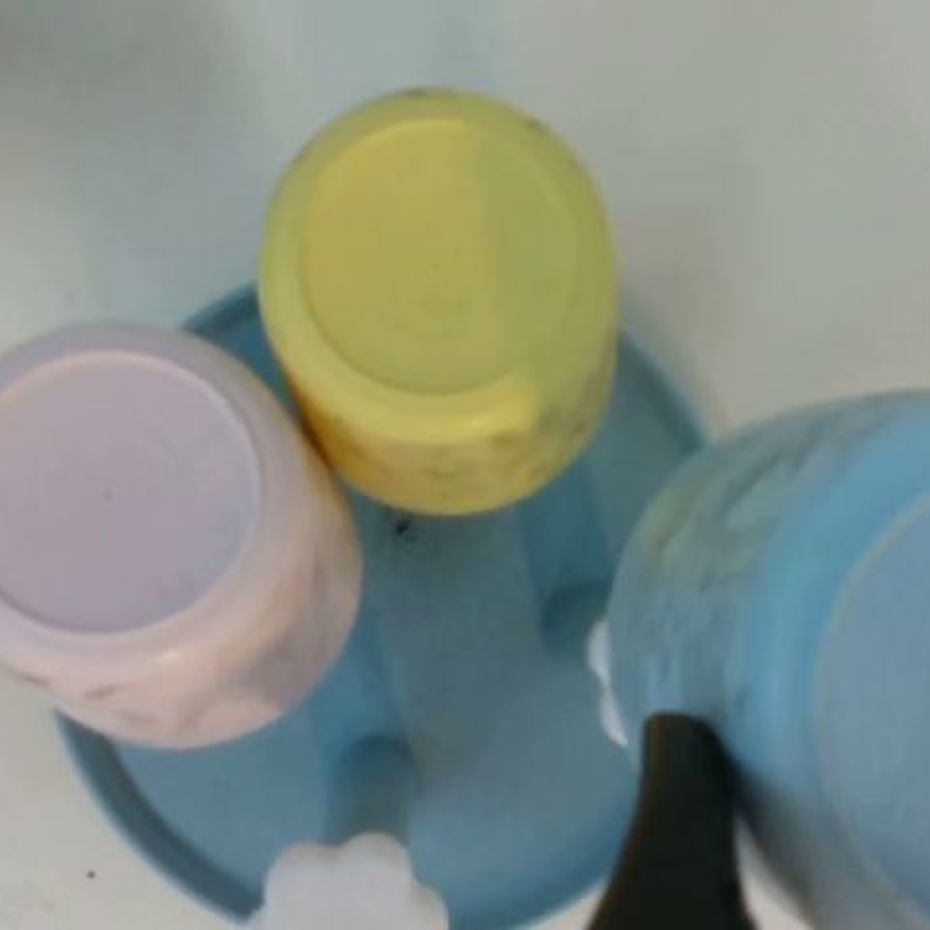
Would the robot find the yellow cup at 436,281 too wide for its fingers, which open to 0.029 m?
yes
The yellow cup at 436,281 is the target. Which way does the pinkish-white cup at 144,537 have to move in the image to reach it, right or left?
right
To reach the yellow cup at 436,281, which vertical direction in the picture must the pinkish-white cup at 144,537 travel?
up
